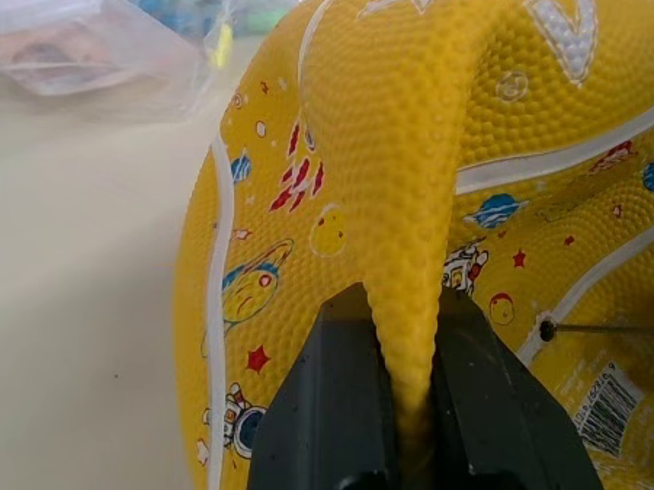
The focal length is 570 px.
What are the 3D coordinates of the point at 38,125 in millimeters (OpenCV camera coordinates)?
(-180, -74, 354)

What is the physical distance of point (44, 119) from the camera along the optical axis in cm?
35.7

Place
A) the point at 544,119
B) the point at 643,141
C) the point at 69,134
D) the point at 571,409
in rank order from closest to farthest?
the point at 544,119, the point at 643,141, the point at 571,409, the point at 69,134

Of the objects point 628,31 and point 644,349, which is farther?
point 644,349

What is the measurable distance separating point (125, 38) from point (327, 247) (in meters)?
0.32

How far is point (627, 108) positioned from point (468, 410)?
72mm

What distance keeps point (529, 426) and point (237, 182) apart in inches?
3.93

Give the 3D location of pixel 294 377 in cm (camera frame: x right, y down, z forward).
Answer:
(-0.4, 1.6, 6.8)

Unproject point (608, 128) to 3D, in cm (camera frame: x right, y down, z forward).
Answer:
(5.1, -2.1, 10.2)

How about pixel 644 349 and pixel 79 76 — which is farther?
pixel 79 76

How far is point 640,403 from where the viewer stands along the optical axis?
152mm

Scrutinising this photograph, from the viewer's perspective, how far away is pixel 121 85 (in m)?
0.36

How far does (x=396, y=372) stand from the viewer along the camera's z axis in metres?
0.07

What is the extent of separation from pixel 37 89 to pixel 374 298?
369 millimetres

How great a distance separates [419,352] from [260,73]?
97 millimetres

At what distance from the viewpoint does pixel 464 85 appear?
7.3cm

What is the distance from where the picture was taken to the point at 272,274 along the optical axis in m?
0.12

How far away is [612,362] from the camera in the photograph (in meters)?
0.15

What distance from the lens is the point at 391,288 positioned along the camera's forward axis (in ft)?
0.22

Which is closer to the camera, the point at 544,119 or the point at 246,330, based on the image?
the point at 544,119

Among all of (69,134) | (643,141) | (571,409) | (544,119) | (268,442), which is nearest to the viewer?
(268,442)

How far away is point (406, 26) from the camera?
0.08 m
